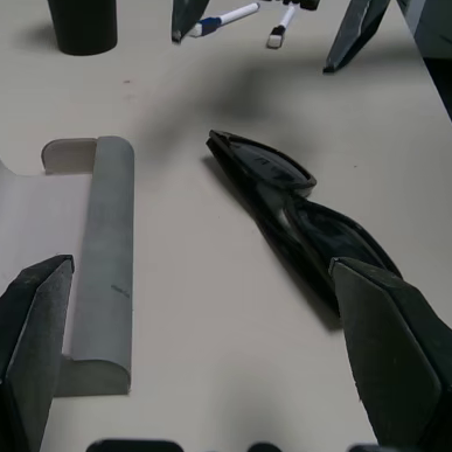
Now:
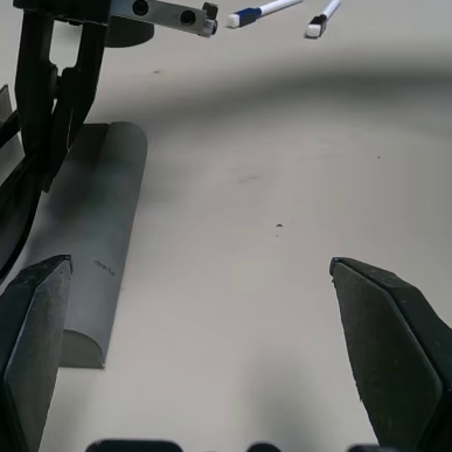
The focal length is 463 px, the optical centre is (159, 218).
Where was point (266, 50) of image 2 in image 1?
[232, 60]
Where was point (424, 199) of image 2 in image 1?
[403, 206]
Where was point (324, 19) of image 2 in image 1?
[282, 29]
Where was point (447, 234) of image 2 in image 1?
[429, 239]
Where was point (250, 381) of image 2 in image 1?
[276, 394]
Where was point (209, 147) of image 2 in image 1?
[194, 160]
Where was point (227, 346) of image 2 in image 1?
[248, 361]
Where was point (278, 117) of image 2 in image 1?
[255, 128]
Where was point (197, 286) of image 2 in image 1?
[208, 303]
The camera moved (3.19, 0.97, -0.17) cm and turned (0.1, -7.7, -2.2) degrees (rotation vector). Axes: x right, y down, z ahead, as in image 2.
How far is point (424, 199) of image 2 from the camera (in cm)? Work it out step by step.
Same point in image 1: (403, 206)
Lens distortion: small
With the camera's turn undone = (403, 206) rotated by (-0.1, 7.7, 2.2) degrees = (489, 217)
Shift in x = 489 − 424 = 65 px
Pixels from centre = 489 − 159 = 330 px
Depth = (focal length × move right − pixels from centre × move ahead) / shift = (463 × 3.19 − 330 × (-0.17)) / 65 = (1476.97 − (-56.1)) / 65 = 1533.07 / 65 = 23.6 cm
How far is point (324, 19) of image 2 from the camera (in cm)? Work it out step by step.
Same point in image 1: (282, 29)
Lens distortion: small
With the camera's turn undone = (282, 29) rotated by (-0.1, 7.7, 2.2) degrees = (359, 27)
Shift in x = 359 − 324 = 35 px
Pixels from centre = 359 − 159 = 200 px
Depth = (focal length × move right − pixels from centre × move ahead) / shift = (463 × 3.19 − 200 × (-0.17)) / 35 = (1476.97 − (-34)) / 35 = 1510.97 / 35 = 43.2 cm
